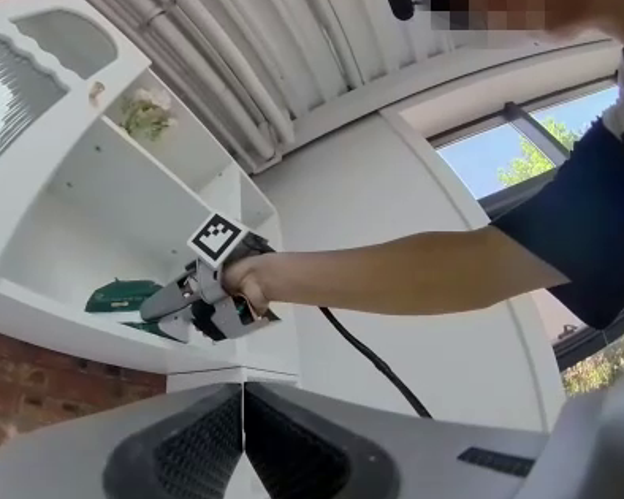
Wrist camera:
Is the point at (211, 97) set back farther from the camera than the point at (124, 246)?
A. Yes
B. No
A
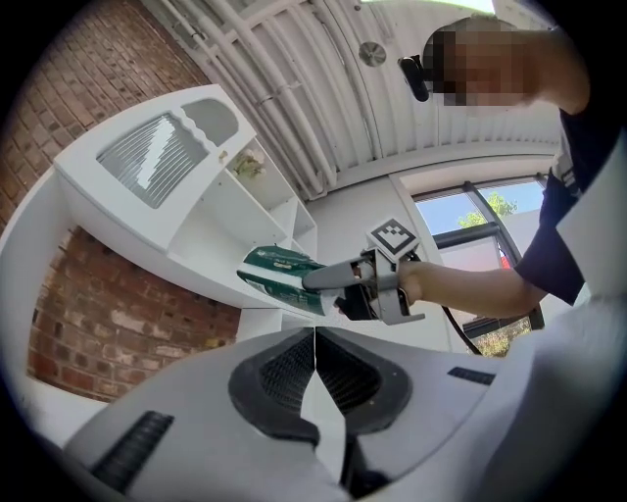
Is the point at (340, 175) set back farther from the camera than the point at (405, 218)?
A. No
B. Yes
B
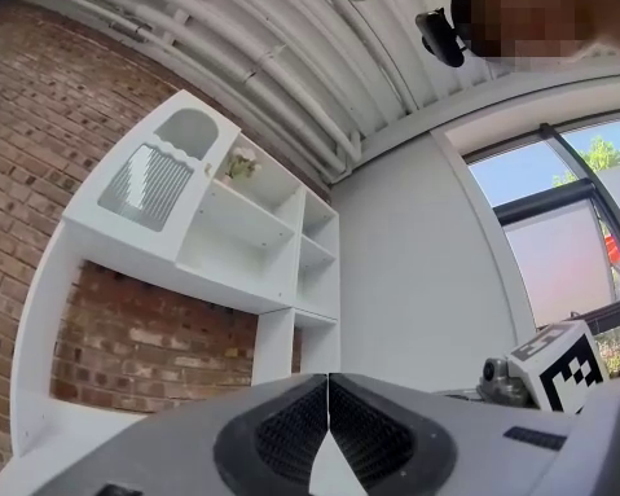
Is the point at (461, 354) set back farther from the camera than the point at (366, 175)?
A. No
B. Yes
A
